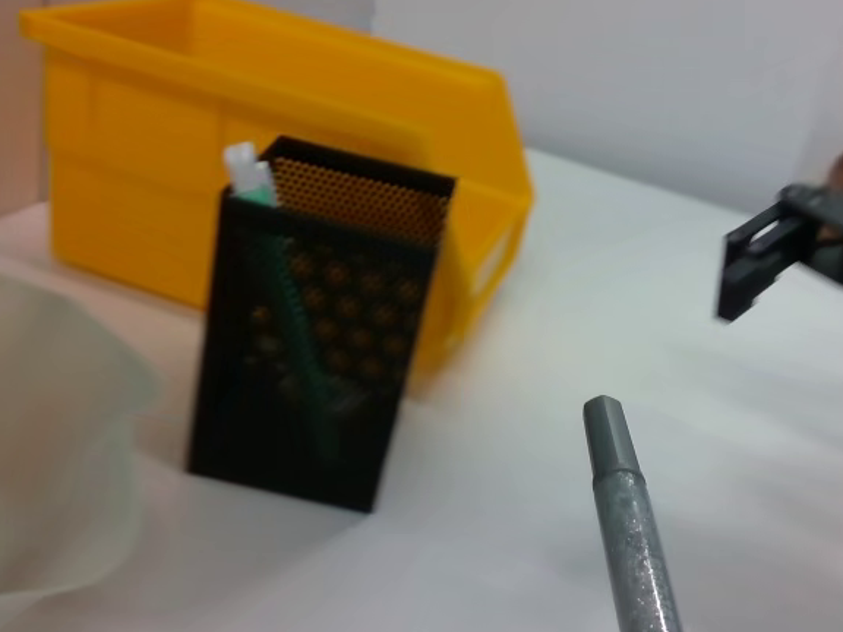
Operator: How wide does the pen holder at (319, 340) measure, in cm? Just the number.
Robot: 6.9
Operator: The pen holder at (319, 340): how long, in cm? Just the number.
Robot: 13.0
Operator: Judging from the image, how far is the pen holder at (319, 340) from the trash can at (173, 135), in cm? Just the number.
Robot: 14.3
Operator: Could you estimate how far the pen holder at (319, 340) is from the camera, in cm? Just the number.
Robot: 30.0
